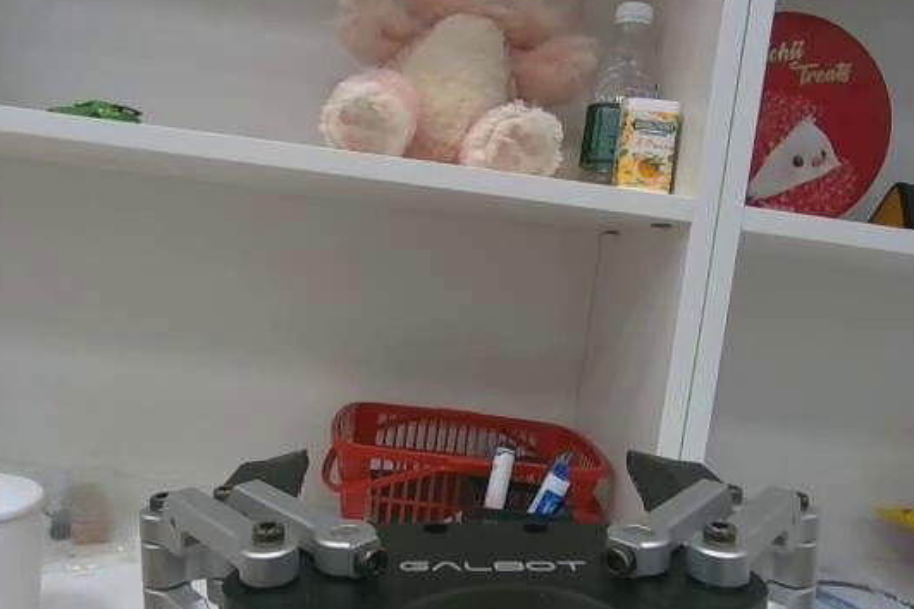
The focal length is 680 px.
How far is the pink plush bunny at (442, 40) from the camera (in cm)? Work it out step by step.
Actual size ≈ 23.1 cm
Opposite edges: (340, 27), (596, 61)
Apparent size = √((596 - 340)² + (61 - 27)²) = 258 px
Depth = focal length · actual size / apparent size = 680 · 23.1 / 258 = 60.9 cm
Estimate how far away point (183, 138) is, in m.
0.476
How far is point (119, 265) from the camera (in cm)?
71.7
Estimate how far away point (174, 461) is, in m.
0.735
